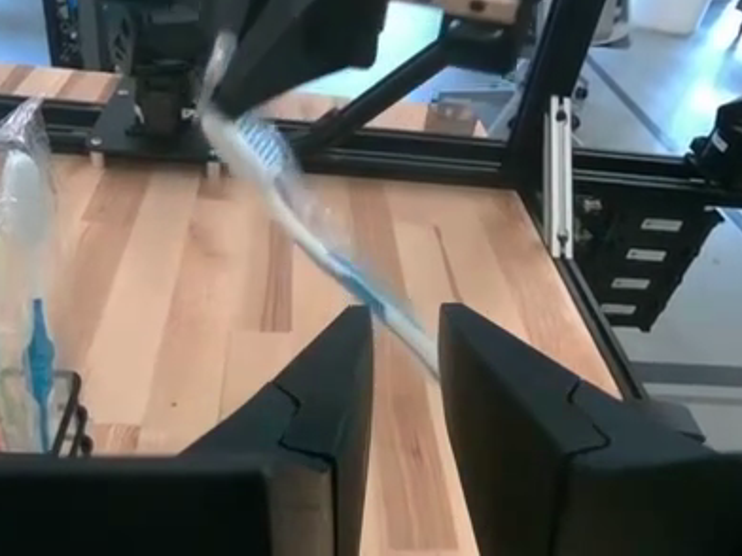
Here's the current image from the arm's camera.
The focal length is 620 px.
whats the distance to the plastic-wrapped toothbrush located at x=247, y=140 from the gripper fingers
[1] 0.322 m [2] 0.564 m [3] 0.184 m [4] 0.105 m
[4]
